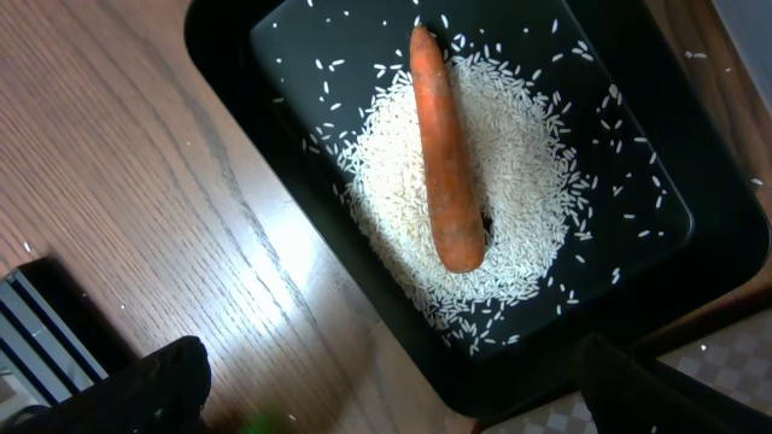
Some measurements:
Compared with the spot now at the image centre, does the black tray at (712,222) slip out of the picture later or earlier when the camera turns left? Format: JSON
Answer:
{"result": "earlier"}
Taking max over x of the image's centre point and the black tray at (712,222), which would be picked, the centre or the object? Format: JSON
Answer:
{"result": "the object"}
